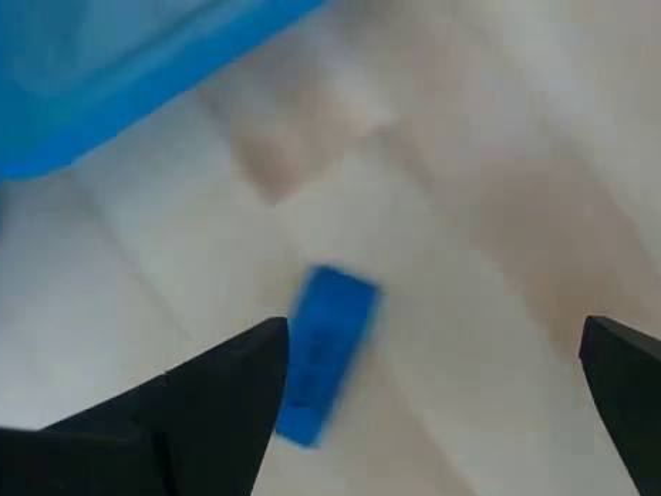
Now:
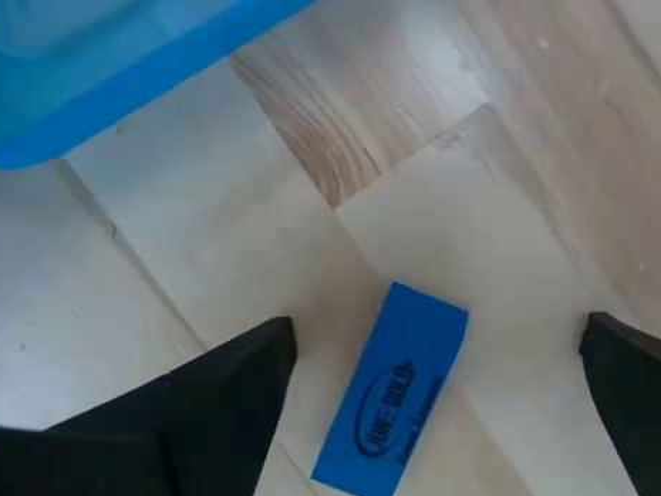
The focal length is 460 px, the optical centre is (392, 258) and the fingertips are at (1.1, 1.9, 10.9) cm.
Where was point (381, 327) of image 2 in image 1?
[311, 297]
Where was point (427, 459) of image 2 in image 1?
[348, 410]
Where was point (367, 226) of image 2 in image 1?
[297, 221]
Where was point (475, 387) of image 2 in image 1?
[388, 352]
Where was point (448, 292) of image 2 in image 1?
[362, 272]
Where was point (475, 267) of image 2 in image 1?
[382, 253]
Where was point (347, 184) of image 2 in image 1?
[283, 188]
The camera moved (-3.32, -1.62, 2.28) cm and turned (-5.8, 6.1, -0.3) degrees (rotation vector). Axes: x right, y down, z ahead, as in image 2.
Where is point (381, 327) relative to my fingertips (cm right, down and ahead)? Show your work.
Same point in image 1: (311, 297)
Lens distortion: small
Without the rotation = (311, 297) rotated by (5.8, -6.1, 0.3) degrees = (260, 250)
Shift in x = 260 − 381 = -121 px
Pixels from centre = 260 − 392 = -132 px
Depth = (focal length × move right − pixels from centre × move ahead) ÷ shift = (460 × (-3.32) − (-132) × 2.28) ÷ (-121) = (-1527.2 − (-300.96)) ÷ (-121) = -1226.24 ÷ (-121) = 10.1 cm
Right of the camera = (x − centre x) × depth ÷ focal length = (381 − 392) × 10.1 ÷ 460 = -0.2 cm
Down from the camera = (y − centre y) × depth ÷ focal length = (327 − 258) × 10.1 ÷ 460 = 1.5 cm
From the fingertips = (right, down, depth) − fingertips = (-0.2, 1.5, 10.1) − (1.1, 1.9, 10.9) = (-1.3, -0.4, -0.8) cm
Between the fingers? yes
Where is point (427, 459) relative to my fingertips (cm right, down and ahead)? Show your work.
Same point in image 1: (348, 410)
Lens distortion: small
Without the rotation = (348, 410) rotated by (5.8, -6.1, 0.3) degrees = (299, 361)
Shift in x = 299 − 427 = -128 px
Pixels from centre = 299 − 392 = -93 px
Depth = (focal length × move right − pixels from centre × move ahead) ÷ shift = (460 × (-3.32) − (-93) × 2.28) ÷ (-128) = (-1527.2 − (-212.04)) ÷ (-128) = -1315.16 ÷ (-128) = 10.3 cm
Right of the camera = (x − centre x) × depth ÷ focal length = (427 − 392) × 10.3 ÷ 460 = 0.8 cm
Down from the camera = (y − centre y) × depth ÷ focal length = (459 − 258) × 10.3 ÷ 460 = 4.5 cm
From the fingertips = (right, down, depth) − fingertips = (0.8, 4.5, 10.3) − (1.1, 1.9, 10.9) = (-0.3, 2.6, -0.6) cm
Between the fingers? no
